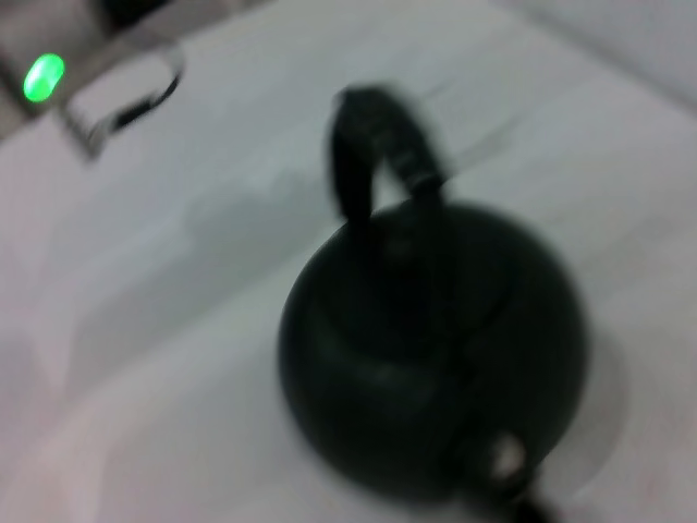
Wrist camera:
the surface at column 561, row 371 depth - 244 millimetres
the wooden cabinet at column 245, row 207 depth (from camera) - wooden cabinet not found
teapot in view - yep
